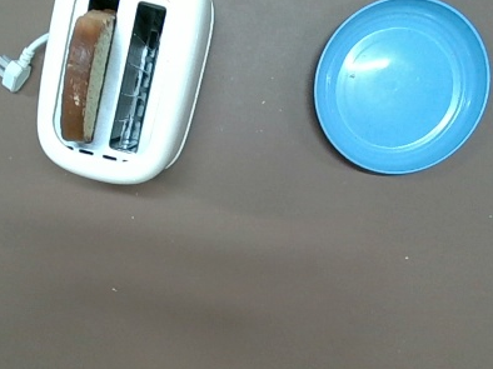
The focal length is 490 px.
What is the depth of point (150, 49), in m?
0.452
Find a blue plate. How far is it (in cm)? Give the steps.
Position in the image: (402, 79)
Opposite edges: (338, 149), (467, 20)
Size in the image = sqrt((467 - 338)**2 + (149 - 20)**2) = 182 px
True size ~ 19.6 cm
Distance from the camera = focal length * true size / size in the image = 490 * 19.6 / 182 = 52.8 cm
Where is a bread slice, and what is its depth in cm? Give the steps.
Position in the image: (90, 41)
Opposite edges: (71, 141), (97, 11)
Size in the image = sqrt((97 - 71)**2 + (141 - 11)**2) = 133 px
True size ~ 10.4 cm
Distance from the camera = focal length * true size / size in the image = 490 * 10.4 / 133 = 38.3 cm
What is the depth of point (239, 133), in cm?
58.9
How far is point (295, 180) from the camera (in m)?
0.600
